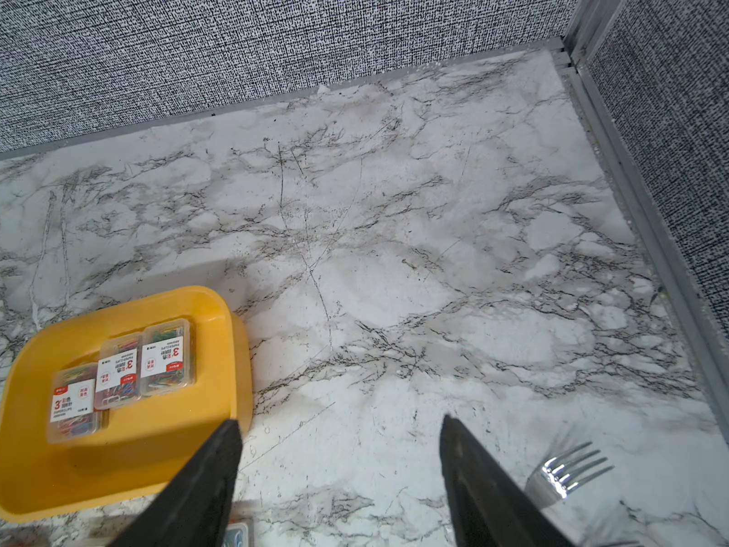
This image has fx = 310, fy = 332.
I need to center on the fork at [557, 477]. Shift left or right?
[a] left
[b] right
b
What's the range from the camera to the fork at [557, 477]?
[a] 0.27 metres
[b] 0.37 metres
a
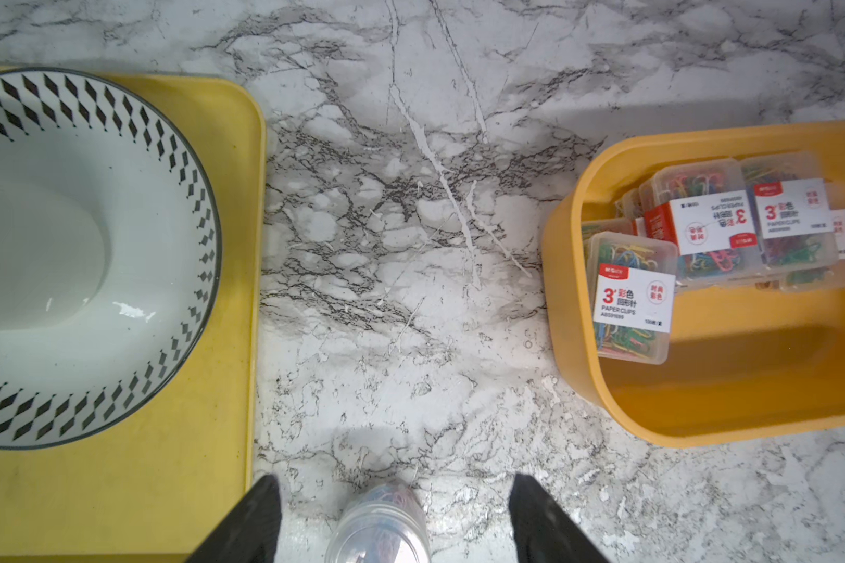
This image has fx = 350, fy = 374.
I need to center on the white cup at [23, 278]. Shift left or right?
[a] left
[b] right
a
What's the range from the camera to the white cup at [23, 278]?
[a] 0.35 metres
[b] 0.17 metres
b
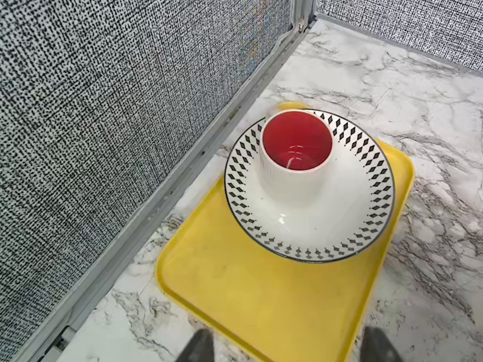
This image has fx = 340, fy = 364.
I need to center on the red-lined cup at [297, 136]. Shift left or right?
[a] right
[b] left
a
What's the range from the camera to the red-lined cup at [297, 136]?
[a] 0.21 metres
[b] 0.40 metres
b
